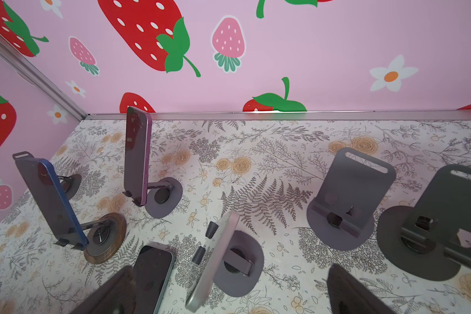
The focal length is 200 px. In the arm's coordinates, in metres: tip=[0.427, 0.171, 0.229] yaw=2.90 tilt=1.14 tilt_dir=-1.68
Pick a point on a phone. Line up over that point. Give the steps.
Phone: at (215, 258)
Spot straight below the gripper: (274, 307)
Error right in the image ≈ -0.021 m
Error up in the image ≈ 0.018 m
Image right, in the arm's axes = (cos(yaw), sin(yaw)) = (cos(2.90), sin(2.90)) = (-0.971, 0.239)
Image up, in the arm's axes = (-sin(yaw), cos(yaw)) = (-0.239, -0.971)
Move = error right × image right + error up × image up = -0.021 × (-0.971, 0.239) + 0.018 × (-0.239, -0.971) = (0.016, -0.022) m
Target = tip + move = (0.427, 0.171) + (0.016, -0.022) = (0.443, 0.149) m
Distance to move = √(0.016² + (-0.022)²) = 0.027 m
Lined up already (within 0.02 m)? 0.027 ≥ 0.02, so no
